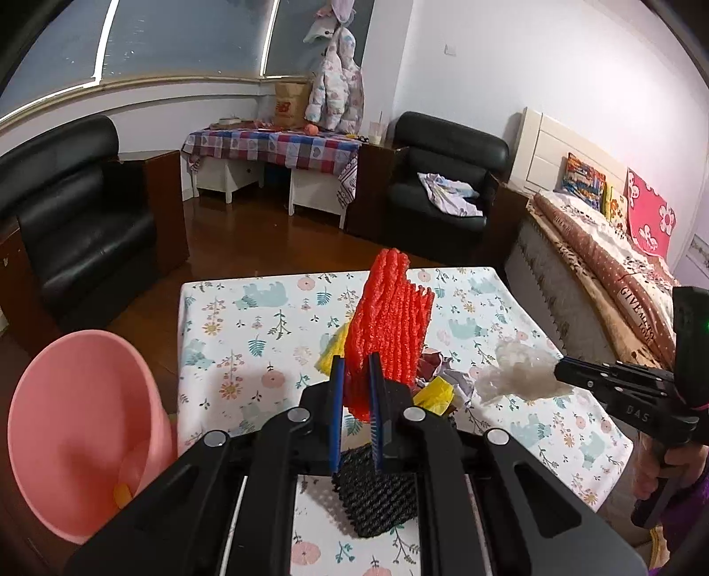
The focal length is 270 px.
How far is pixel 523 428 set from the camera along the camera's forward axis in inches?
9.25

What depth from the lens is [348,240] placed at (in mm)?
1544

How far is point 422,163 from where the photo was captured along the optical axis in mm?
1577

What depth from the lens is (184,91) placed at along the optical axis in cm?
117.7

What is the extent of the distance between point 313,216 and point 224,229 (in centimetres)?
58.7

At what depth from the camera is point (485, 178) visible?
1503mm

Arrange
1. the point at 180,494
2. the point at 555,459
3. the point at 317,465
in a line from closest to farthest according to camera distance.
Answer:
the point at 180,494, the point at 317,465, the point at 555,459

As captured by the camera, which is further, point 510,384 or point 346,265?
point 346,265

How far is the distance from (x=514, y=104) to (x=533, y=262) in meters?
1.31

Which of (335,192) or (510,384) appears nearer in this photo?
(510,384)

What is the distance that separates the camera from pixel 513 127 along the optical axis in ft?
4.80

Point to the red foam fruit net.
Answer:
(390, 328)

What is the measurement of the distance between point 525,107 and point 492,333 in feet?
6.54

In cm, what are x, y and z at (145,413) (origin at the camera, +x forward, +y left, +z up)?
(23.4, 25.6, -14.7)

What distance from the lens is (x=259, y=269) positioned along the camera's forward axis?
3.959 ft

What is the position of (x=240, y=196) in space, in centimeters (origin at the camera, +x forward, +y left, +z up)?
(186.4, 87.6, 72.6)

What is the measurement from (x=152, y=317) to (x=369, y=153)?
1.25m

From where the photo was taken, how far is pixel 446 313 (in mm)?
374
